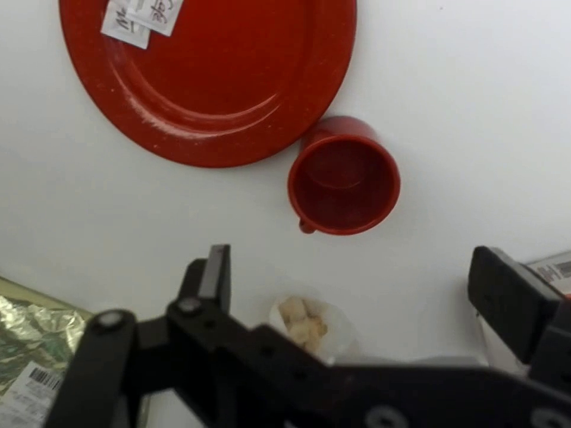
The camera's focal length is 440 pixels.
1. Estimate how far from the lens the red plate at (x=229, y=66) is. [centimetres] Round it.
41cm
2. Give the pixel coordinates of a white counter.
(x=480, y=89)
3. Any red cup in view?
Yes
